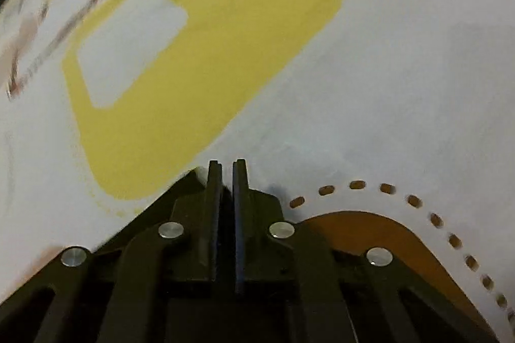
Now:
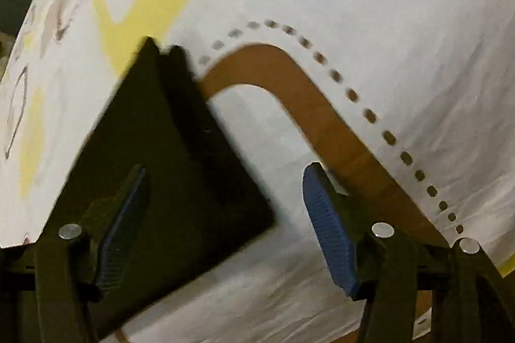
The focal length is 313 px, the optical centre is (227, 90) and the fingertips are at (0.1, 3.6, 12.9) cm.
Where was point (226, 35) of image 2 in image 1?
[314, 188]
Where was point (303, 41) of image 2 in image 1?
[433, 218]
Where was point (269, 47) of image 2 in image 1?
[387, 221]
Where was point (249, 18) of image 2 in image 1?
[352, 172]
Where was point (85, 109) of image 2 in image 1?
[41, 203]
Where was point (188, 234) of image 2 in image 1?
out of view
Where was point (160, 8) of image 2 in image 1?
[181, 108]
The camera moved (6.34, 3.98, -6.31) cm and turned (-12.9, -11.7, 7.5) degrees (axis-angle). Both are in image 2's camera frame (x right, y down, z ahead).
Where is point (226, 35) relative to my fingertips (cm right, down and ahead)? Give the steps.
Match in image 1: (314, 188)
Lens distortion: small
Corrected for the turn = (314, 188) rotated by (12.9, 11.7, -7.5) degrees = (391, 103)
Parallax in x = 391 - 226 = 165 px
Pixels from centre = 391 - 227 = 164 px
Depth = (focal length × move right - pixels from centre × move ahead) / parallax = (313 × 6.34 - 164 × (-6.31)) / 165 = (1984.42 - (-1034.84)) / 165 = 3019.26 / 165 = 18.3 cm
Right of the camera = (x - centre x) × depth / focal length = (226 - 227) × 18.3 / 313 = -0.1 cm
Down from the camera = (y - centre y) × depth / focal length = (35 - 90) × 18.3 / 313 = -3.2 cm
Offset = (right, down, depth) - fingertips = (-0.1, -3.2, 18.3) - (0.1, 3.6, 12.9) = (-0.2, -6.8, 5.4) cm
If I closed now, would that point be between the fingertips? no
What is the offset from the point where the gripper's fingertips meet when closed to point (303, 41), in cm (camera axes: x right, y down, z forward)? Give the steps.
Match in image 1: (433, 218)
Lens distortion: too large to triangulate
Estimated depth ≈ 14.3 cm
Right of the camera = (x - centre x) × depth / focal length = (303 - 227) × 14.3 / 313 = 3.5 cm
Down from the camera = (y - centre y) × depth / focal length = (41 - 90) × 14.3 / 313 = -2.2 cm
Offset = (right, down, depth) - fingertips = (3.5, -2.2, 14.3) - (0.1, 3.6, 12.9) = (3.4, -5.8, 1.4) cm
If I closed now, would that point be between the fingertips? no
